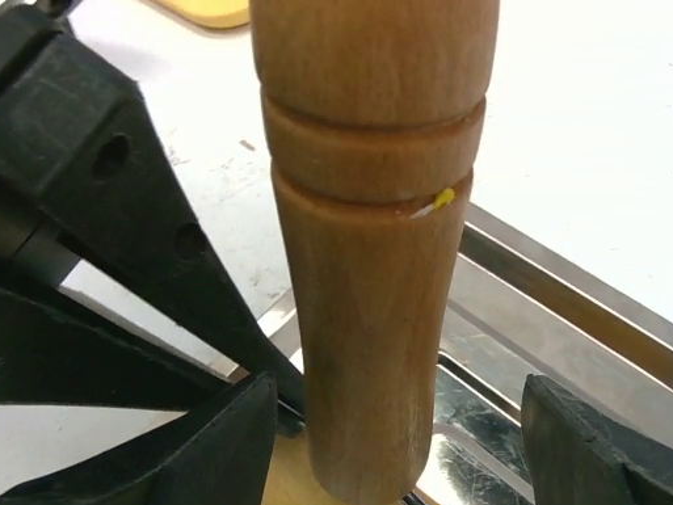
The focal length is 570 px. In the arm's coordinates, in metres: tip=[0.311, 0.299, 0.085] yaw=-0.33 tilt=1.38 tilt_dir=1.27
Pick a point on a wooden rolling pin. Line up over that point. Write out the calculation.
Wooden rolling pin: at (374, 66)
Where the gripper would land: (398, 383)
Offset right in the picture: about 0.010 m, after correcting for the viewing angle (in raw pixels, the point is left of the landing spot)
Offset up in the picture: about 0.004 m
Picture right, in the arm's axes = (cos(yaw), sin(yaw)) = (cos(-0.33), sin(-0.33)) = (0.946, -0.324)
Picture up, in the arm's axes = (-sin(yaw), cos(yaw)) = (0.324, 0.946)
Move = offset right * picture right + offset up * picture up = 0.010 * (0.946, -0.324) + 0.004 * (0.324, 0.946) = (0.011, 0.001) m
New position = tip + move = (0.311, 0.299) + (0.011, 0.001) = (0.322, 0.300) m
Distance to move = sqrt(0.011^2 + 0.001^2) = 0.011 m
Lined up already (within 0.02 m)? 0.011 < 0.02, so yes
